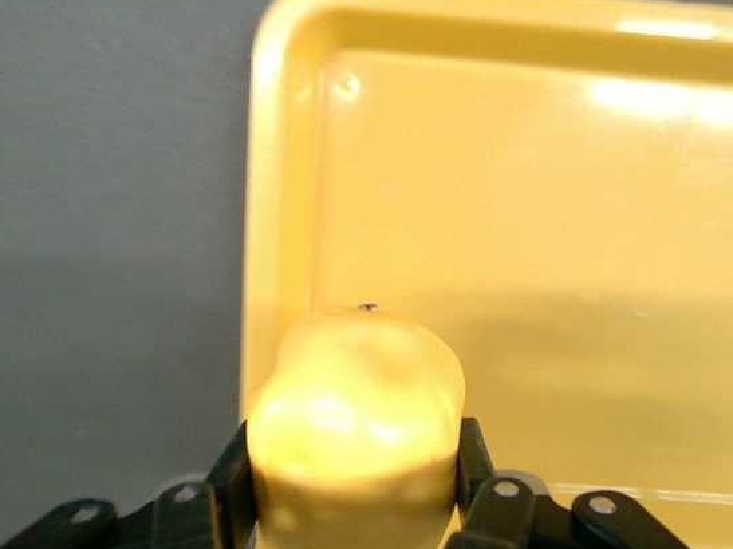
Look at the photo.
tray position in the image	(564, 212)
